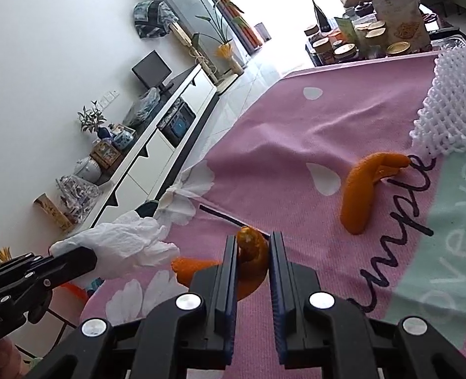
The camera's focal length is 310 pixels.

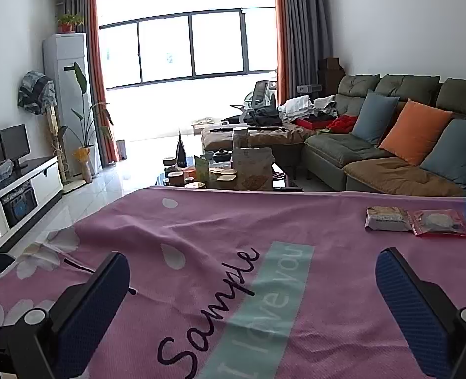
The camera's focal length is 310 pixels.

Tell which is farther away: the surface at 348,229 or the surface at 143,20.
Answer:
surface at 143,20
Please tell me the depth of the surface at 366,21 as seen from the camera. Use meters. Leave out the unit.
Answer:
2.430
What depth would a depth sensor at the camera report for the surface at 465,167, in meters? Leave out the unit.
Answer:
1.087
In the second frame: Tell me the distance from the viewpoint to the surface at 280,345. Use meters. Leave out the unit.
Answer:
0.187
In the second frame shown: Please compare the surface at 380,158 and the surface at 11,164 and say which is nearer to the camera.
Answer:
surface at 380,158
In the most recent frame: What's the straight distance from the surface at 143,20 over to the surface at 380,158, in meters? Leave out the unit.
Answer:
4.202
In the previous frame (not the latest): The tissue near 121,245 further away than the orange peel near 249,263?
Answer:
Yes
